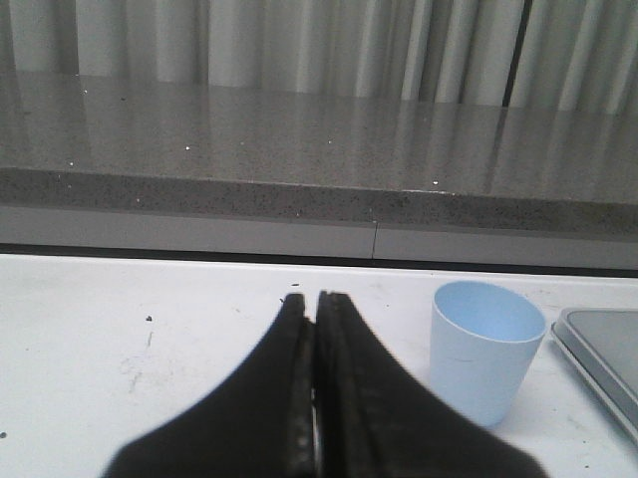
The distance between the lens and the point at x=390, y=294 is 50.8 centimetres.
Measured from the camera, the point at x=198, y=160 is 56.4 centimetres away.
The range from the camera to the point at x=381, y=99 is 110.9 centimetres.
For the point at x=488, y=376 versus the point at x=610, y=344, closer to the camera is the point at x=488, y=376.
From the lens, the point at x=184, y=278 is about 50.6 centimetres away.
